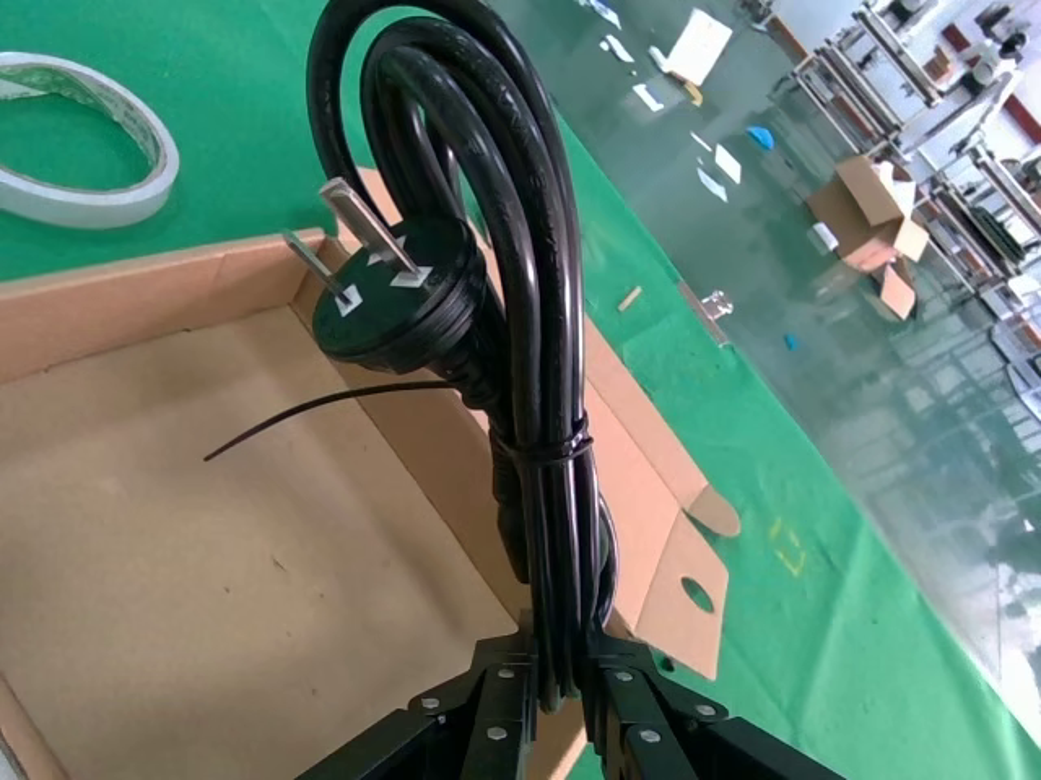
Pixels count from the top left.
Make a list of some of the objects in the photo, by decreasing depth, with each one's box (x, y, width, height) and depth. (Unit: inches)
metal rack: [791, 5, 152, 148], 220.6 in
metal rack: [968, 146, 73, 91], 216.2 in
open brown cardboard box: [807, 156, 122, 117], 146.4 in
white paper sheet: [665, 10, 67, 76], 140.9 in
white paper sheet: [714, 145, 28, 39], 139.7 in
cardboard box on floor: [0, 237, 738, 540], 16.7 in
white tape roll: [0, 52, 179, 177], 12.3 in
open brown cardboard box: [0, 237, 738, 543], 9.5 in

